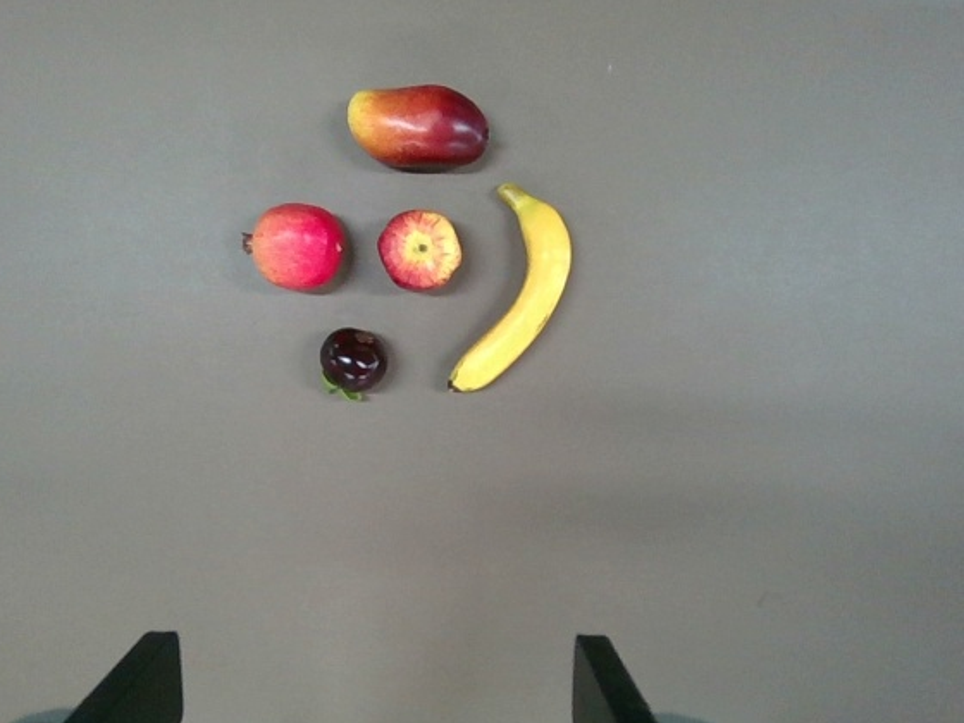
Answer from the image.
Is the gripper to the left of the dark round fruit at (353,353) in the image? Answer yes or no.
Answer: No
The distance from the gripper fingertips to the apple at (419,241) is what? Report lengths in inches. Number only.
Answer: 17.5
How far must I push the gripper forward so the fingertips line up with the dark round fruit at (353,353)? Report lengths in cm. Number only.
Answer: 43.3
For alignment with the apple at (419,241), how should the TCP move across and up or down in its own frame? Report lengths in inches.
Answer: 0.4 right, 6.8 up
